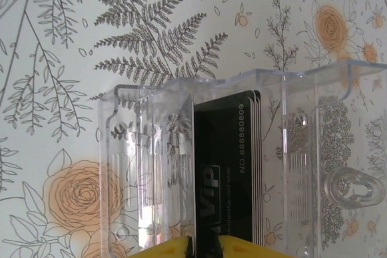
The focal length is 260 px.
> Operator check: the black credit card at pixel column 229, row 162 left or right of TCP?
right
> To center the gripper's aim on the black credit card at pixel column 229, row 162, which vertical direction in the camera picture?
up
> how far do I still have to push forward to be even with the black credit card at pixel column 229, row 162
approximately 25 mm
